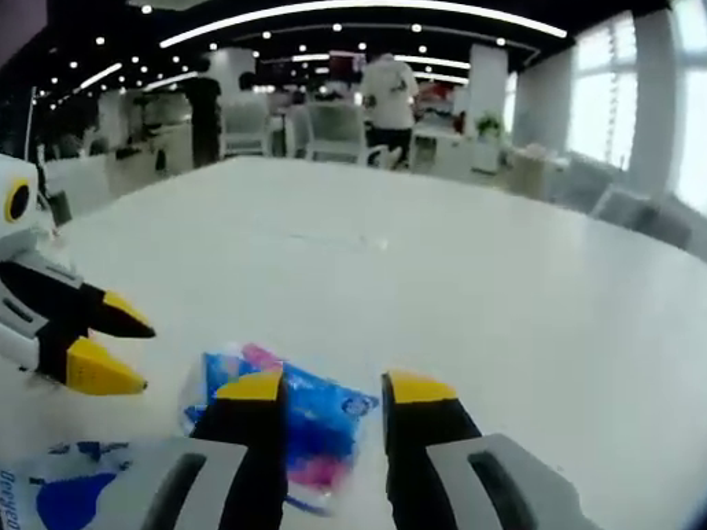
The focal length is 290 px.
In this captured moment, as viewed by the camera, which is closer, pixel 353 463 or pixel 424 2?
pixel 353 463

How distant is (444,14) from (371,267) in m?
5.30

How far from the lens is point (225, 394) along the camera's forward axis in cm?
8.5

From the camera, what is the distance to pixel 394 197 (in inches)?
28.22

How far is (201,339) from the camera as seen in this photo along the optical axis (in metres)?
0.26

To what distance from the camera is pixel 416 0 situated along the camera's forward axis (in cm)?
255.2

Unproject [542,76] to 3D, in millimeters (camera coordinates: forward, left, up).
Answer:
(3432, -3359, 3131)

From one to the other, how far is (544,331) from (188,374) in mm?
395

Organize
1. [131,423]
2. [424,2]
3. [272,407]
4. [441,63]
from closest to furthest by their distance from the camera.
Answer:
[272,407], [131,423], [424,2], [441,63]

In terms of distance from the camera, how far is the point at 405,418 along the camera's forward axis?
7.6 centimetres

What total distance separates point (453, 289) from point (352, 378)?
20.0cm

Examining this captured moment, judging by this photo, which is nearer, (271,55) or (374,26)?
(374,26)

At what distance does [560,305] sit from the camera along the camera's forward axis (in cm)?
34.7

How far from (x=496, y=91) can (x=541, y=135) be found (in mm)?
1242

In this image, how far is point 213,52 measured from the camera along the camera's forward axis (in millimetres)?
3994

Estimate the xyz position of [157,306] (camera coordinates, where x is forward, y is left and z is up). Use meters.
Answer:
(0.293, 0.235, -0.055)

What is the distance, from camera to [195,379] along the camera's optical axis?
220mm

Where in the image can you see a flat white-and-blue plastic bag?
(59, 505)
